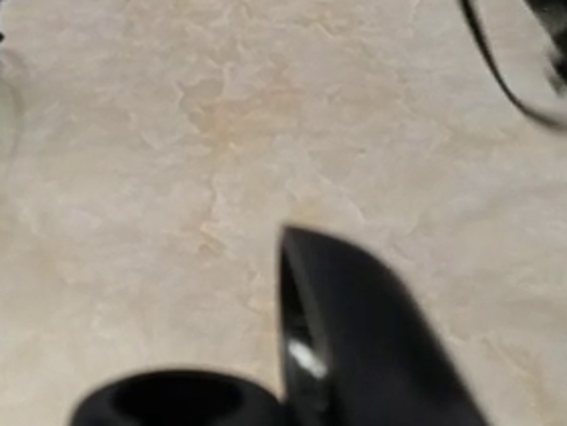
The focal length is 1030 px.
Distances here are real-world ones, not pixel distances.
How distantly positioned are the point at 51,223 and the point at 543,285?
0.246 meters

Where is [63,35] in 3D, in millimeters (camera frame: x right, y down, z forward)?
(-150, -121, 684)

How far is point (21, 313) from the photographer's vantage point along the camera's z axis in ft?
1.549

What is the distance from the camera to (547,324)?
0.439 metres

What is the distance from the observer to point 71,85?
2.072ft

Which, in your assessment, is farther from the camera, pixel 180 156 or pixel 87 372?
pixel 180 156

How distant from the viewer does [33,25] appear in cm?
70.1

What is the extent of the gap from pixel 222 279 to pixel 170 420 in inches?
14.66

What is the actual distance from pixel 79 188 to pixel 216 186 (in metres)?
0.075

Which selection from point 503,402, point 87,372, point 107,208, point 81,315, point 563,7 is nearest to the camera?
point 563,7

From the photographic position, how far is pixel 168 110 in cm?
59.9

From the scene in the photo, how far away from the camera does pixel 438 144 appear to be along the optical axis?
546mm

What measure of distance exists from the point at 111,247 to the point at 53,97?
0.156m

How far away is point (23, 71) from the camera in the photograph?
0.651 m

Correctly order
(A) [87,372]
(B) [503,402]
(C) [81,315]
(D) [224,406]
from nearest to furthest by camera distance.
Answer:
1. (D) [224,406]
2. (B) [503,402]
3. (A) [87,372]
4. (C) [81,315]

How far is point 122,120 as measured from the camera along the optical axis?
595mm

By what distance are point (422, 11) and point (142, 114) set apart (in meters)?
0.198

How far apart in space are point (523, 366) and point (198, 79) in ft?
0.943

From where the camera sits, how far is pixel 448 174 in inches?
20.66

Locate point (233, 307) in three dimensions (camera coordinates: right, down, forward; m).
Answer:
(-0.023, 0.043, 0.465)

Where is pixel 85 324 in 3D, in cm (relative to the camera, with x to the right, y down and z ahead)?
(-8.9, 5.1, 46.4)

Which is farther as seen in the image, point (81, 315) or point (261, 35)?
point (261, 35)
